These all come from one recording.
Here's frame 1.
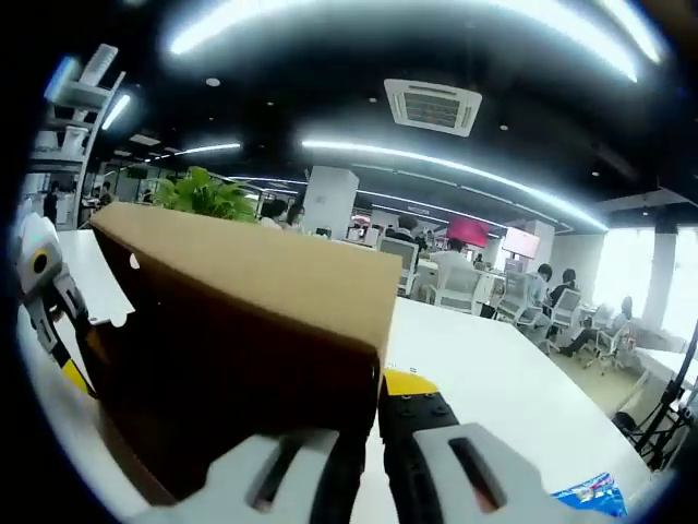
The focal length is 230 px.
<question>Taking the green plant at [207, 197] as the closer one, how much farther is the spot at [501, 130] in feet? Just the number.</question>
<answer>5.0</answer>
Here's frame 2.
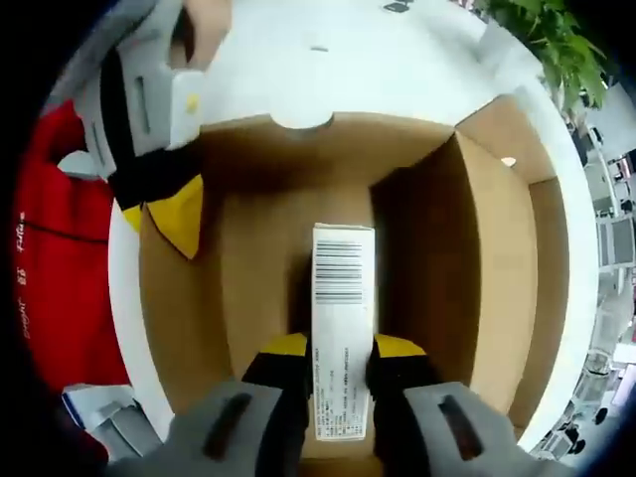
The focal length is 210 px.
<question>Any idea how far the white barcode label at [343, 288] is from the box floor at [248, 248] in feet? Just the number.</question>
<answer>0.3</answer>
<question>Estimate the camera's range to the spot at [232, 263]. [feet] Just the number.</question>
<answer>0.5</answer>
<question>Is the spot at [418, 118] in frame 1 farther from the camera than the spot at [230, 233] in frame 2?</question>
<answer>Yep</answer>
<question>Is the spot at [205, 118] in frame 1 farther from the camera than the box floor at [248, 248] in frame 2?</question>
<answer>Yep</answer>
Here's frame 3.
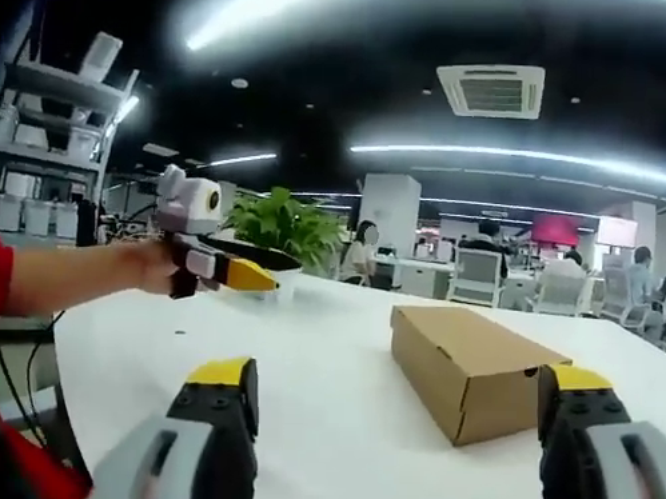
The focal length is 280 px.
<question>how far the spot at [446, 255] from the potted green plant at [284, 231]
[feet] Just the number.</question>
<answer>15.1</answer>
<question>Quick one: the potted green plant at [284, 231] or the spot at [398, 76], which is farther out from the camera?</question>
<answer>spot at [398, 76]</answer>
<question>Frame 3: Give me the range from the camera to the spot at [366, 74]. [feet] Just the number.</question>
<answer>7.9</answer>
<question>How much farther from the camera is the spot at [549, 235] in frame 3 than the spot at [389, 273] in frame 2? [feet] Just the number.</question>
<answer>7.8</answer>
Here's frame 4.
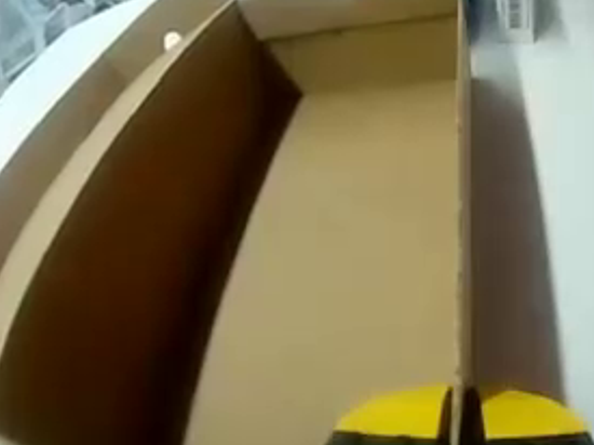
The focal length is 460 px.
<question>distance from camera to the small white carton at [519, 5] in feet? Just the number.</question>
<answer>0.9</answer>
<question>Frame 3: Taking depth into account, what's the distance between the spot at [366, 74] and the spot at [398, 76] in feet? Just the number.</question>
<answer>1.1</answer>
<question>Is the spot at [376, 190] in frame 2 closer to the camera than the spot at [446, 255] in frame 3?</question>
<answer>Yep</answer>
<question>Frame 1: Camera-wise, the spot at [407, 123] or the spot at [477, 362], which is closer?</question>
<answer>spot at [477, 362]</answer>
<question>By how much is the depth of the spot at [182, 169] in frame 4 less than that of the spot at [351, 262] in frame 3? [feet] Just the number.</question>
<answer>9.7</answer>
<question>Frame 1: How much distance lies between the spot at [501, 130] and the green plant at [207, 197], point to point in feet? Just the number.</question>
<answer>9.5</answer>
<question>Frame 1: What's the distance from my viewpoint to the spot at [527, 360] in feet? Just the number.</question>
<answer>1.7</answer>
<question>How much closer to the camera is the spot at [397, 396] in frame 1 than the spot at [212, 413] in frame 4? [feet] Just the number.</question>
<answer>0.4</answer>
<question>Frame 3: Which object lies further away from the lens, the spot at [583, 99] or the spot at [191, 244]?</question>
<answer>spot at [583, 99]</answer>
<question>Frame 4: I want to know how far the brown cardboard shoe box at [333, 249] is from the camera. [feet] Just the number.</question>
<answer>0.8</answer>
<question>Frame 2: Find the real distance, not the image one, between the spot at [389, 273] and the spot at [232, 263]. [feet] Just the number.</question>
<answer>0.4</answer>
